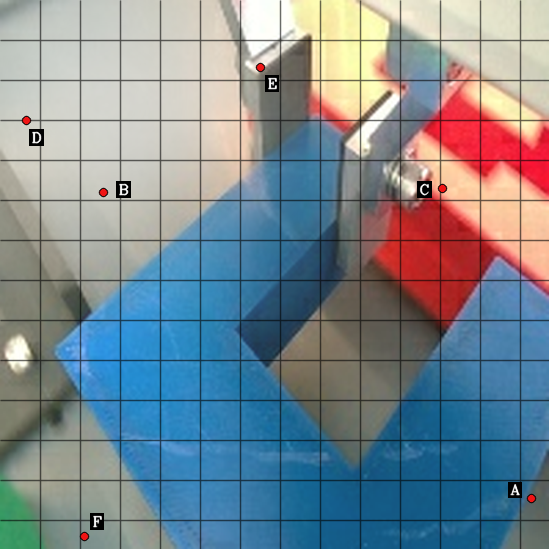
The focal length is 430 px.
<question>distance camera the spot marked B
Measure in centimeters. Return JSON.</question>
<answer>{"result_cm": 25}</answer>
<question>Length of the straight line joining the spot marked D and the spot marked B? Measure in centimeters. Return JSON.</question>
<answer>{"result_cm": 8}</answer>
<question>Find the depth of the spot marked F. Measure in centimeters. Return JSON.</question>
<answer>{"result_cm": 17}</answer>
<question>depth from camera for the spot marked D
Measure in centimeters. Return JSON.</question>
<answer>{"result_cm": 29}</answer>
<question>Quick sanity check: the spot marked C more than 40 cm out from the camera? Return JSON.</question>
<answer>{"result": false}</answer>
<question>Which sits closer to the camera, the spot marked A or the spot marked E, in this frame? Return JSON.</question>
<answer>{"result": "spot marked E"}</answer>
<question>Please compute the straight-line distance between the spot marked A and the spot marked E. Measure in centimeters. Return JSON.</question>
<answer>{"result_cm": 16}</answer>
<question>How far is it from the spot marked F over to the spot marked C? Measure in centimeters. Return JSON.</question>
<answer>{"result_cm": 17}</answer>
